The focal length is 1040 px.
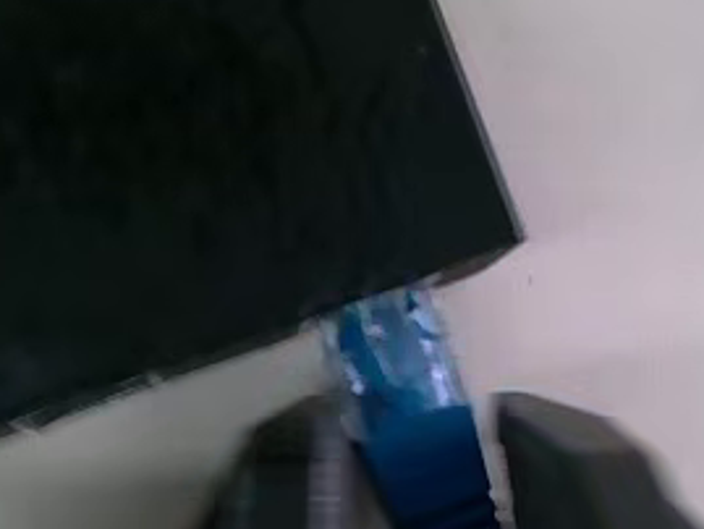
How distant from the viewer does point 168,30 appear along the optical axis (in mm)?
92

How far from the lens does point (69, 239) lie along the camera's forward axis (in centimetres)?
8.7

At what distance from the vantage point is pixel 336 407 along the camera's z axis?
9.7cm

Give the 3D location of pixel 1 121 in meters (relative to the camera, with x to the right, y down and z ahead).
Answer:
(-0.030, -0.012, 0.088)

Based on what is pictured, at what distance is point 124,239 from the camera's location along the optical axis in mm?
88

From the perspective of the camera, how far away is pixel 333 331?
9.7 centimetres

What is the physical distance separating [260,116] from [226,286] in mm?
15

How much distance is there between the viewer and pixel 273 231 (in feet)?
0.29

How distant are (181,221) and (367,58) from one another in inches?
0.87

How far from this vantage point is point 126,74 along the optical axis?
9.1 cm

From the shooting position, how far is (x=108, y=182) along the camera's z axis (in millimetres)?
88

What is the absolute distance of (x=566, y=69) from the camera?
12.0 cm

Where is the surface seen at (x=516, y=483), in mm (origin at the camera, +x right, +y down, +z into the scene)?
(15, 19, 91)

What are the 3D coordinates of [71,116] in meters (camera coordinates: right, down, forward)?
(-0.024, -0.012, 0.089)

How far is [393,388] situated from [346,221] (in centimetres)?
1.7
